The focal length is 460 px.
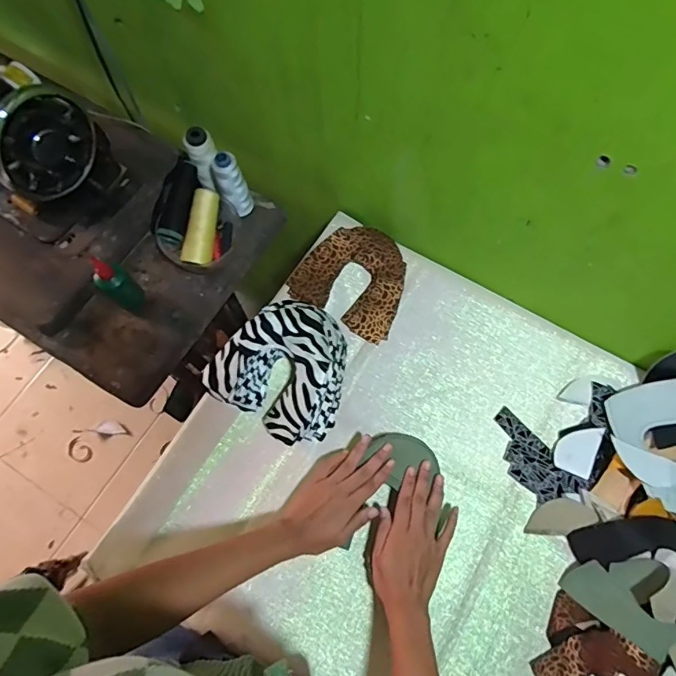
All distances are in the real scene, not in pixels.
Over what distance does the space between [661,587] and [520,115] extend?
1.736ft

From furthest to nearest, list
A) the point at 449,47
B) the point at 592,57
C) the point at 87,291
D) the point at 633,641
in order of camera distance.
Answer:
the point at 87,291 → the point at 633,641 → the point at 449,47 → the point at 592,57

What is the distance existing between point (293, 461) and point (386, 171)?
16.27 inches

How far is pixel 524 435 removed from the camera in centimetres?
62.3

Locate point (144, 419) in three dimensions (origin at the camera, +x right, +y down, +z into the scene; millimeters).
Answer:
(-573, 244, 1386)

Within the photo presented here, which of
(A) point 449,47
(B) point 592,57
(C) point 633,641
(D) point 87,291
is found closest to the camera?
(B) point 592,57

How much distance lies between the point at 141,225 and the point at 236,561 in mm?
540

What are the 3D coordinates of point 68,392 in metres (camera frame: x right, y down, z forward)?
(-0.819, 0.167, 1.434)

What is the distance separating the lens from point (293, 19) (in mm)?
496

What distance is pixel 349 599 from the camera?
1.842 feet

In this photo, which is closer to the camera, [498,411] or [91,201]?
[498,411]

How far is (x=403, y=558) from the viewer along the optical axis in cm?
52.5

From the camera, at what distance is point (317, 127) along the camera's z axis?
632 mm

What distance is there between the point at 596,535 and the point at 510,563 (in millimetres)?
112

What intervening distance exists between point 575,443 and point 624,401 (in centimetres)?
9.3

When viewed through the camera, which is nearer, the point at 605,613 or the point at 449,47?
the point at 449,47

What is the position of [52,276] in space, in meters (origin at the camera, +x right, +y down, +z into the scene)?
(-0.435, -0.092, 0.728)

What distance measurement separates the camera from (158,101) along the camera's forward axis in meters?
0.79

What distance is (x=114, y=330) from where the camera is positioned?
698 mm

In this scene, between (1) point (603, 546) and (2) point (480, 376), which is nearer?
(1) point (603, 546)

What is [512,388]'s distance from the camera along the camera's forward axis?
64.8 cm

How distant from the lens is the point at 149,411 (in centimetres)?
138.7

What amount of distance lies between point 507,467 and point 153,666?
48.1 cm
